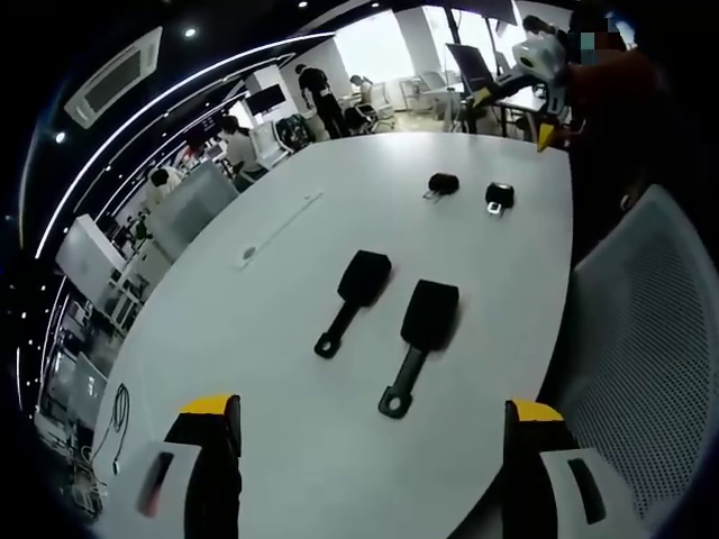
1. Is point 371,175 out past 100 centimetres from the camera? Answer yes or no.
No
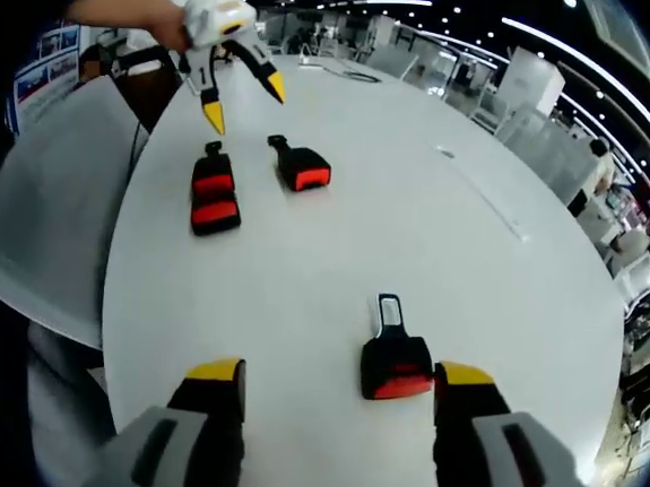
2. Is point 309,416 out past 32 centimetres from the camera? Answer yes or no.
No
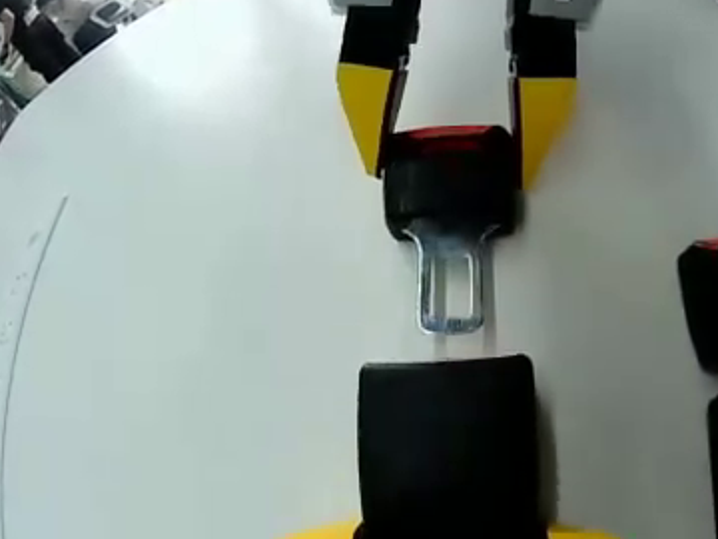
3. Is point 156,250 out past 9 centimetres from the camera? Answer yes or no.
Yes
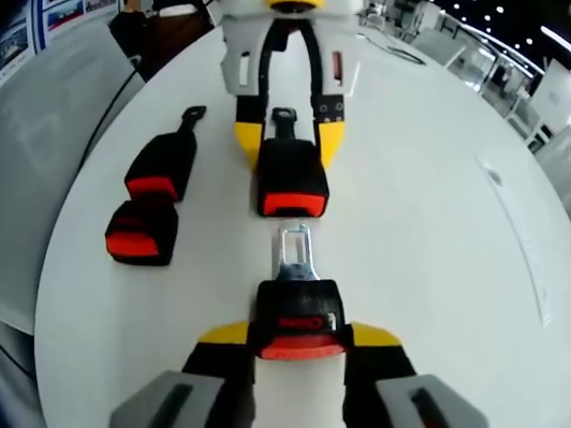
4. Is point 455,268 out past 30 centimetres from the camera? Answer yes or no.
No
